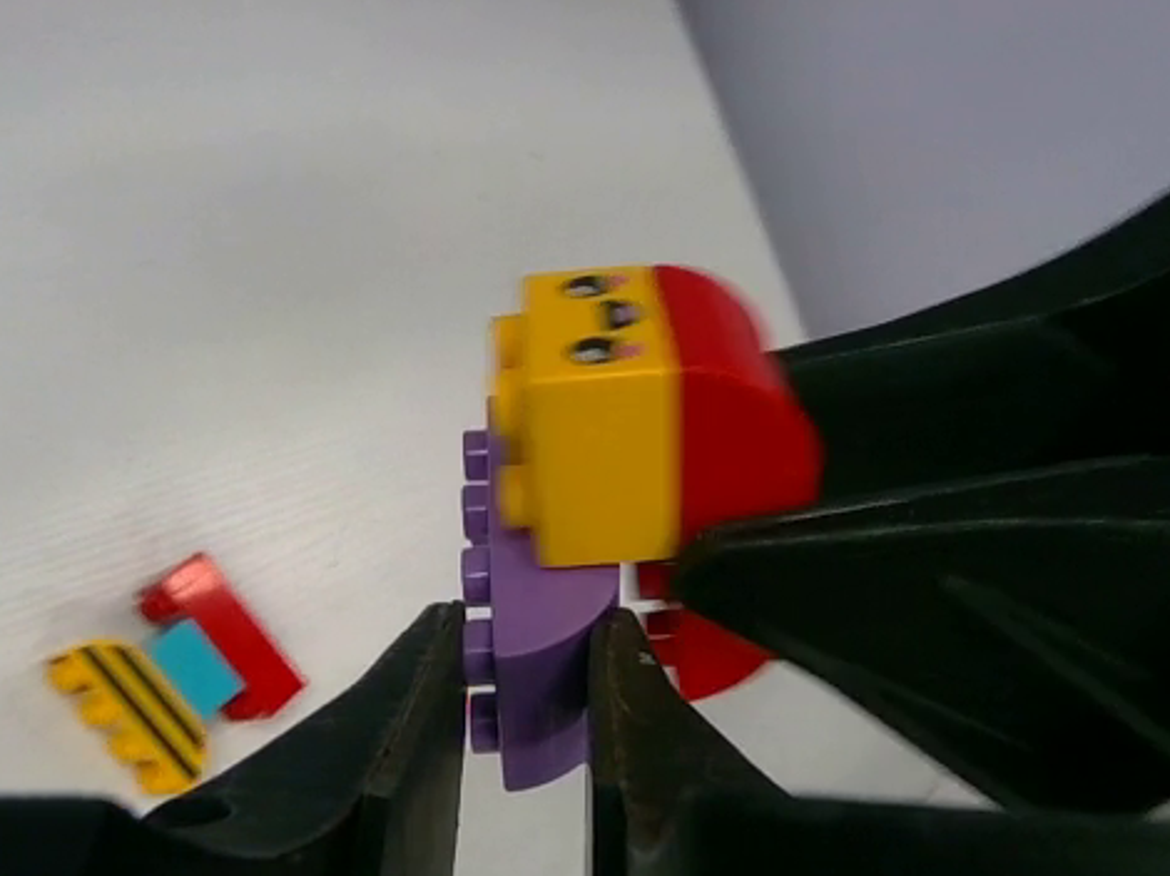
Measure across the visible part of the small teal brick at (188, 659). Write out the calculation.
True size ≈ 3.3 cm
Opposite edges: (165, 630), (224, 704)
Size in the image = sqrt((224 - 165)^2 + (704 - 630)^2) = 95 px
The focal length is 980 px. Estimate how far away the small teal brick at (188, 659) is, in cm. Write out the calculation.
Distance from the camera = focal length * true size / size in the image = 980 * 3.3 / 95 = 34.0 cm
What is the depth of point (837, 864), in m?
0.033
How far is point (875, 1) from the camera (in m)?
0.599
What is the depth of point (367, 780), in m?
0.083
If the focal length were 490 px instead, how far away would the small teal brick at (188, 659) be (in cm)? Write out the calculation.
Distance from the camera = focal length * true size / size in the image = 490 * 3.3 / 95 = 17.0 cm
